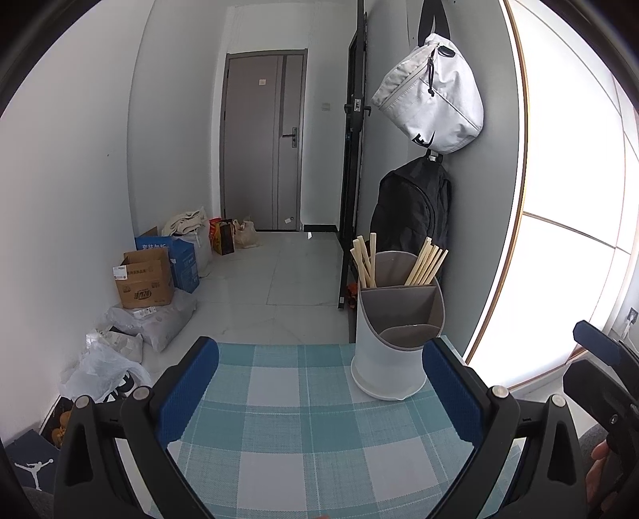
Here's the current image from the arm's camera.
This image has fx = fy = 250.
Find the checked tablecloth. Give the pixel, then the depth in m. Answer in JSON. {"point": [304, 435], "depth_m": 0.25}
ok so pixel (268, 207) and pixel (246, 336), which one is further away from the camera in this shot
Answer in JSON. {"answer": "pixel (268, 207)"}
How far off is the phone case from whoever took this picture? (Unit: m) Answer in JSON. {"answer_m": null}
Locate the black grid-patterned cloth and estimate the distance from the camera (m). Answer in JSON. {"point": null, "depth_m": null}
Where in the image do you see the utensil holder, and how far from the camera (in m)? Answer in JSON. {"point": [397, 331], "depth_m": 0.28}
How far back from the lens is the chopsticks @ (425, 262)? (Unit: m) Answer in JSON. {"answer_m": 0.31}
